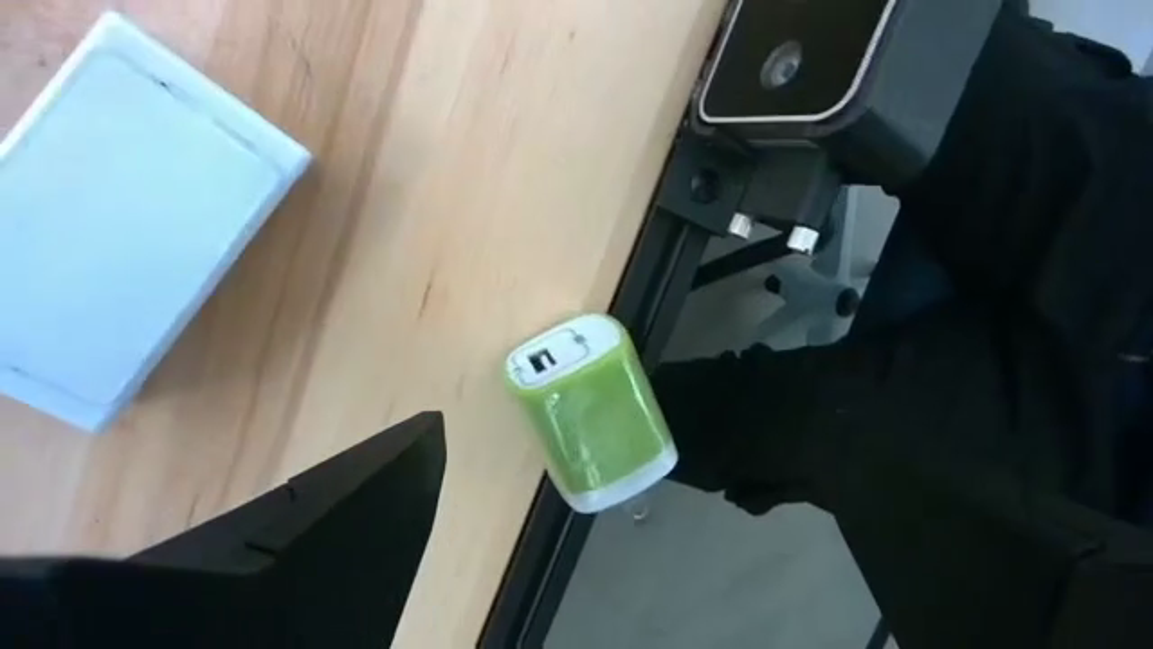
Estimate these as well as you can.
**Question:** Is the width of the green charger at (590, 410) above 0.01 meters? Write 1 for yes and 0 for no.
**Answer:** 1

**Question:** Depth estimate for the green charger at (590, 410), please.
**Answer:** 122 millimeters

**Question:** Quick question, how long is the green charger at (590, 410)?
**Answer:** 41 millimeters

